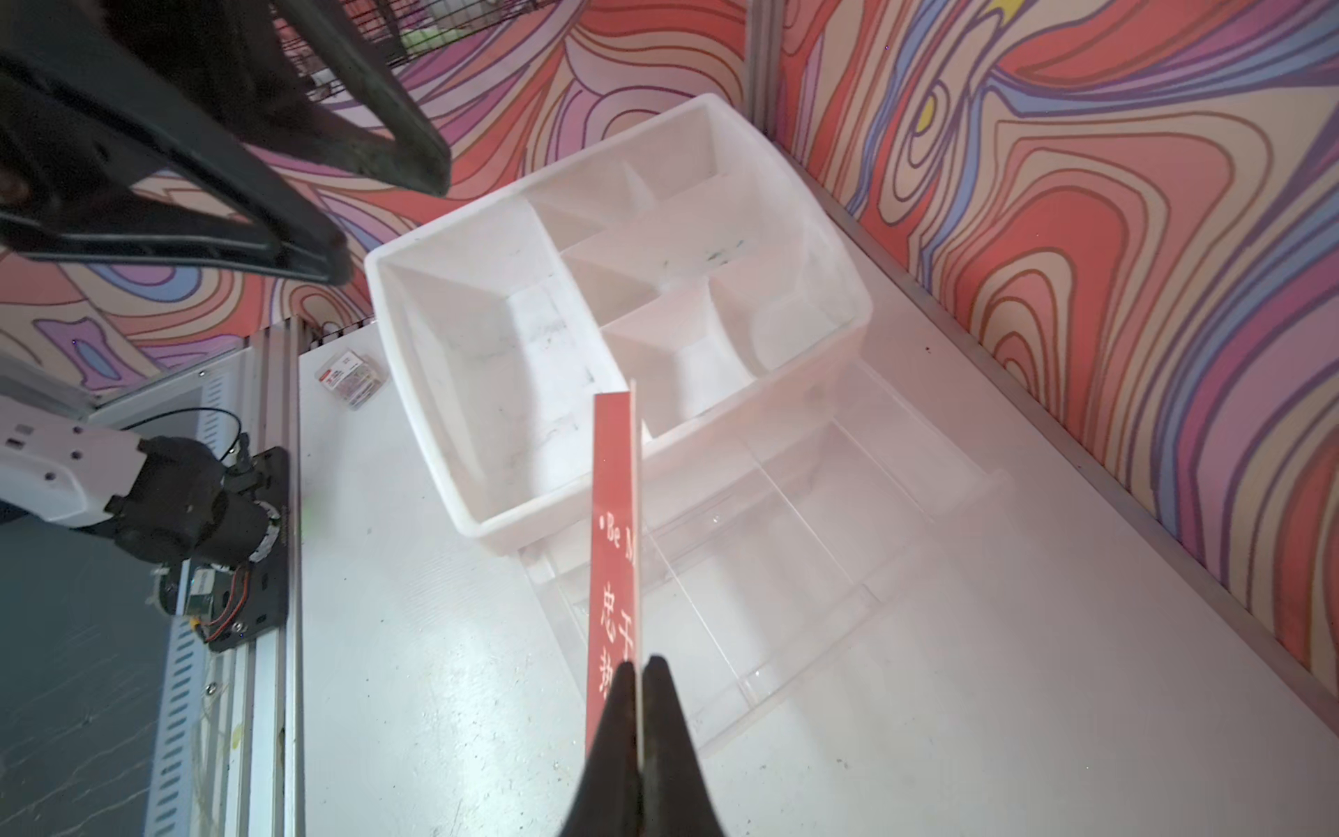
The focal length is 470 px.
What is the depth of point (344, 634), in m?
0.441
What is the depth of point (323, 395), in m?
0.585
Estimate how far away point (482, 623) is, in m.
0.426
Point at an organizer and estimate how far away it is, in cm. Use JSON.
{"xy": [657, 266], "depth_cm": 29.8}
